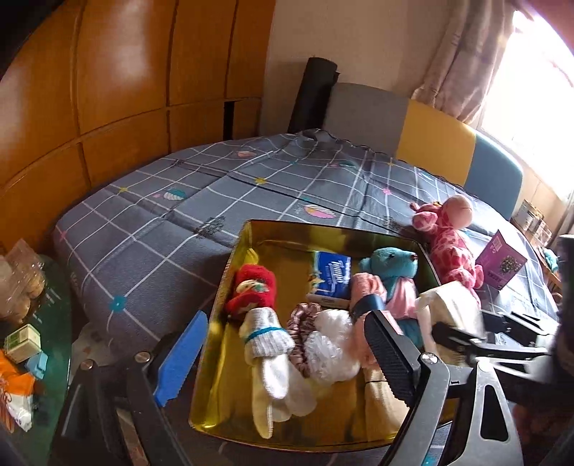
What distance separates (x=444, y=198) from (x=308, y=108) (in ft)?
2.596

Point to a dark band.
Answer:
[365, 297]

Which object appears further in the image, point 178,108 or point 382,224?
point 178,108

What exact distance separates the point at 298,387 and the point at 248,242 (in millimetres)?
214

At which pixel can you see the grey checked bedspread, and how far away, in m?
[172, 229], 0.355 m

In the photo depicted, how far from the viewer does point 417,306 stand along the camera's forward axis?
0.160 metres

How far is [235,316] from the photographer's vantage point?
0.233 metres

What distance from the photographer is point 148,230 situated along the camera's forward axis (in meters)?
0.345

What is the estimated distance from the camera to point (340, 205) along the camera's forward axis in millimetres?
473

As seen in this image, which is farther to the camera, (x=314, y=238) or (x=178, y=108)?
(x=178, y=108)

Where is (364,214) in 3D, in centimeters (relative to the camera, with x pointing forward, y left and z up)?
(45.6, -17.5, 7.9)

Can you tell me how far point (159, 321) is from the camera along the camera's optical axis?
227mm

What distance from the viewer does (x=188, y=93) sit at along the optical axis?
692mm

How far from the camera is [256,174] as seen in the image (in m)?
0.548

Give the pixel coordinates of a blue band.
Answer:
[263,331]

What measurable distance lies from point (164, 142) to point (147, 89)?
252mm

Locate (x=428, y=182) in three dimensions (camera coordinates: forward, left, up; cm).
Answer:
(67.0, -53.8, 25.5)

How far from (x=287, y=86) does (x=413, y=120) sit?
2.602ft

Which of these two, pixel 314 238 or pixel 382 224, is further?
pixel 382 224

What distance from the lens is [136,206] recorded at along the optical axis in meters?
0.397
